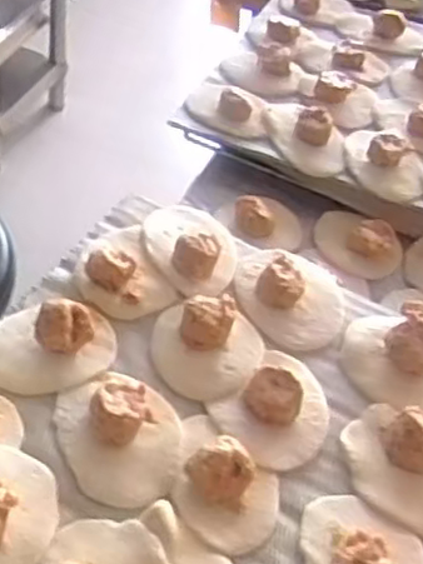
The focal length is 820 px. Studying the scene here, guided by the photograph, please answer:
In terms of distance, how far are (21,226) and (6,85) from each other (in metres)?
0.36

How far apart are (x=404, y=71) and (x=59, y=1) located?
1.38m

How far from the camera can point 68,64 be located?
2163 mm

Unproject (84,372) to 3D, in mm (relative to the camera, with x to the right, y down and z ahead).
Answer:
(-99, 69, 639)

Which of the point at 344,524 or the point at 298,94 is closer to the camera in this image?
the point at 344,524

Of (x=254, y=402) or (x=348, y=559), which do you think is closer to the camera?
(x=348, y=559)

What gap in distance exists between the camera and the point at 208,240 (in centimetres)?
71.1

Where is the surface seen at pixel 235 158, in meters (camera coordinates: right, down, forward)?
(0.027, -0.139, 0.912)

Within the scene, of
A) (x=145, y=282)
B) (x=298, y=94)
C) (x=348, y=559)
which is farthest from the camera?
(x=298, y=94)

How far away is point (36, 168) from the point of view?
6.593ft

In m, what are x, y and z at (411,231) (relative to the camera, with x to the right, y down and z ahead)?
(0.207, -0.055, 0.885)

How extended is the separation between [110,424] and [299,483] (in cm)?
13.9

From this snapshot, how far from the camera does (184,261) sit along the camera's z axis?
27.75 inches

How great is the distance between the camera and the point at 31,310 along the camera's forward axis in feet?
2.20

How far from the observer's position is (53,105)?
6.983ft

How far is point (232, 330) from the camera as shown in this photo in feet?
2.22

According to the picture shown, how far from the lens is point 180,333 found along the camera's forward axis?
666mm

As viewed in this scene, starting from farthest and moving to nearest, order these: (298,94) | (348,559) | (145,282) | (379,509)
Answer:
1. (298,94)
2. (145,282)
3. (379,509)
4. (348,559)

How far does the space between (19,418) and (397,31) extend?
2.490 ft

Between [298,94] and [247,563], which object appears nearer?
[247,563]

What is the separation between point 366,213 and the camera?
90.4 centimetres

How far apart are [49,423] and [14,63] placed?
61.23 inches

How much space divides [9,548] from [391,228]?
512 millimetres
